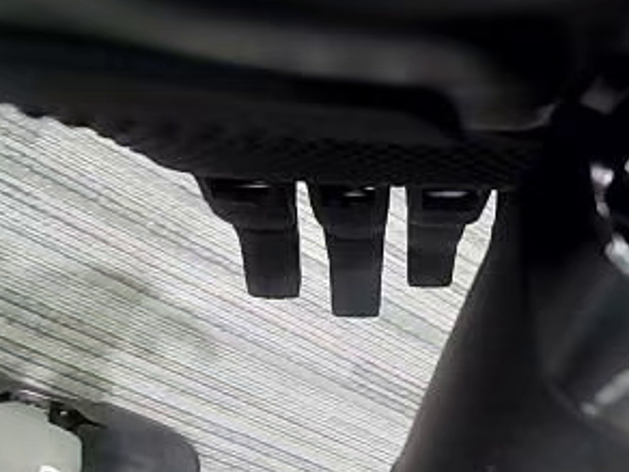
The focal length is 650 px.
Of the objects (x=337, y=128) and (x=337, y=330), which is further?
(x=337, y=330)

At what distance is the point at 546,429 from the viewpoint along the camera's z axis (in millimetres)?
57

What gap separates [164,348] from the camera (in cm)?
61.0

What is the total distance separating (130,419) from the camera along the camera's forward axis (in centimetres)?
57.8

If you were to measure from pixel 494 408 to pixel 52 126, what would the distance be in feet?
1.984

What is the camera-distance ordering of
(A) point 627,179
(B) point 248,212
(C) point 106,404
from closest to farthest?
(A) point 627,179 < (B) point 248,212 < (C) point 106,404

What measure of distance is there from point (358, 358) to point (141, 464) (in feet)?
0.734

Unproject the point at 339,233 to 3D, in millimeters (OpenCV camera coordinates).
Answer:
(6, 0, 159)

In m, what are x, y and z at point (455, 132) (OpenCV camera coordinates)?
(0.014, -0.010, 0.063)

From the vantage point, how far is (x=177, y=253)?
0.624 metres

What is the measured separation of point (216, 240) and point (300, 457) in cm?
22.3

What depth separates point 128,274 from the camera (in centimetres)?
60.9

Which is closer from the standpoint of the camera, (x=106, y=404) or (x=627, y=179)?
(x=627, y=179)

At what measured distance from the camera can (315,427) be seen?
2.101ft

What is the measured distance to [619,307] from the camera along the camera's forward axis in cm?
5.2

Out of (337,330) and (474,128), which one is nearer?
(474,128)

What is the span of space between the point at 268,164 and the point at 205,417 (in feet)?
1.852

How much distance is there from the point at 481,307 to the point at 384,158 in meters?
0.020

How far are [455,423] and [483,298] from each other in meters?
0.014

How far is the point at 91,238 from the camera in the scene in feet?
1.982

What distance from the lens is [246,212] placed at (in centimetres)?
13.7

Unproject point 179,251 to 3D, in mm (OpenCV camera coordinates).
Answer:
(-117, 15, 625)

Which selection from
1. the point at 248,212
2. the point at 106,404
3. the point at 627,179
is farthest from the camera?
the point at 106,404
